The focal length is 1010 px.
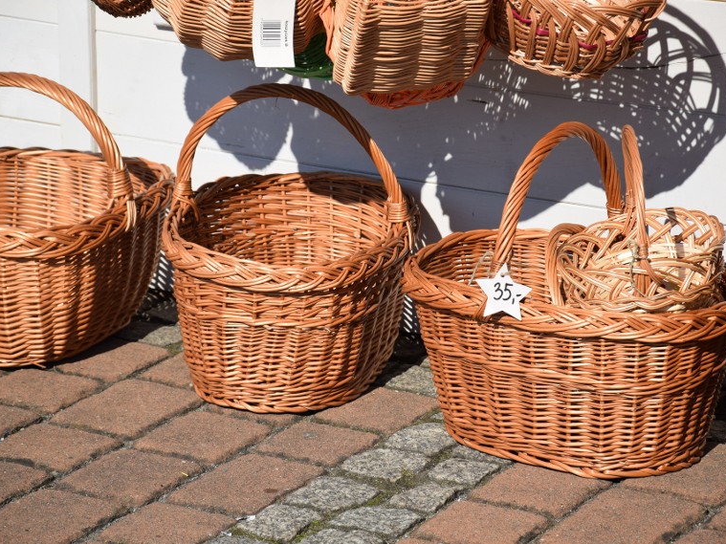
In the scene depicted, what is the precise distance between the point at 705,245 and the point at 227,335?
4.67 ft

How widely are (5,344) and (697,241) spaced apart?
7.09ft

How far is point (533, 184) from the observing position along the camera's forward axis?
333 centimetres

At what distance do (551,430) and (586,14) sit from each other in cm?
108

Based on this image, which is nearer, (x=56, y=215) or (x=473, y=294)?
(x=473, y=294)

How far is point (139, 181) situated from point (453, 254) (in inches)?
49.9

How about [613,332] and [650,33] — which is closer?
[613,332]

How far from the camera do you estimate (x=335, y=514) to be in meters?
2.53

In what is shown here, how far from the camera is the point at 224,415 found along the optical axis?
306 cm

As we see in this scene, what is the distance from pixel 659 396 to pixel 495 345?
0.44 m

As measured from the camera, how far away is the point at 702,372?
2.61 m

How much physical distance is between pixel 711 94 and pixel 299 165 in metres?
1.47

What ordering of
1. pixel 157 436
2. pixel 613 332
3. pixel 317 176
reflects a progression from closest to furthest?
pixel 613 332, pixel 157 436, pixel 317 176

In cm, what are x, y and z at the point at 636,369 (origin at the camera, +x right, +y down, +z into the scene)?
(69, 25, 253)

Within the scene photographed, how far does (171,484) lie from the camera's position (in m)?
2.68

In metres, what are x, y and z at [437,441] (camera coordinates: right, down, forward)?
(0.22, 0.49, 2.92)

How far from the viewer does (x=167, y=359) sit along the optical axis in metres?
3.44

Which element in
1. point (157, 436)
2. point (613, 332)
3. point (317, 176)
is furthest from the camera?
point (317, 176)

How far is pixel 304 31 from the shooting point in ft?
9.31

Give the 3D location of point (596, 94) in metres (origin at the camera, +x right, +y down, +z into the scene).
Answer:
(0.73, -0.56, 3.16)

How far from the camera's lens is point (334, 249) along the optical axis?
3591mm

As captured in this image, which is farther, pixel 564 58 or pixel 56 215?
pixel 56 215

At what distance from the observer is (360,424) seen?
302 centimetres
